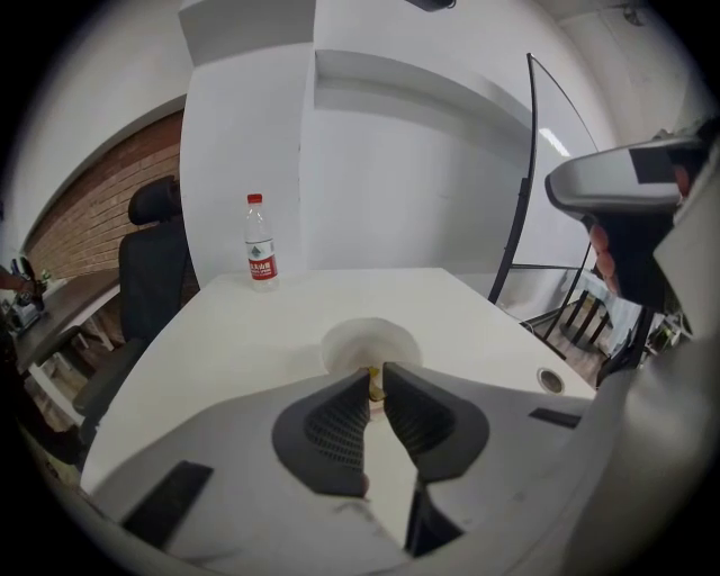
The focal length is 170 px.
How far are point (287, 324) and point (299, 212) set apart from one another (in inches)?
10.23

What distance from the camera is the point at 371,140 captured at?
460 mm

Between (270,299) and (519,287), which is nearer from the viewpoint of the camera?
(270,299)

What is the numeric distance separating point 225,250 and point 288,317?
0.284 meters

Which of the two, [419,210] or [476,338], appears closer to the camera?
[476,338]

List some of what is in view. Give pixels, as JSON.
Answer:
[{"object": "water bottle", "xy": [260, 240]}, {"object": "dark office chair", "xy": [152, 270]}]

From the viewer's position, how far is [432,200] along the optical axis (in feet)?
2.000

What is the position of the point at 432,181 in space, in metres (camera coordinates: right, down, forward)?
(0.262, -0.402, 0.575)

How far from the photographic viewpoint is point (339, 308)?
32.9 cm

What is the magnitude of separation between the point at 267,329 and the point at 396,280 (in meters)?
0.336

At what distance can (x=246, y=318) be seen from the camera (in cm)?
27.1

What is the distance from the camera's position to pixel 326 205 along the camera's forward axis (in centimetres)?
52.3

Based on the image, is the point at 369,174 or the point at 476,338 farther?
the point at 369,174

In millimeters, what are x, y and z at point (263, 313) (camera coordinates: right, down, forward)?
(-191, 54, 291)

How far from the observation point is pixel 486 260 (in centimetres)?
81.8

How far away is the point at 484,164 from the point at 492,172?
0.213ft

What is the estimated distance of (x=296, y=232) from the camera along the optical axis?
15.27 inches

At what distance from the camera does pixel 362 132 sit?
1.445 feet
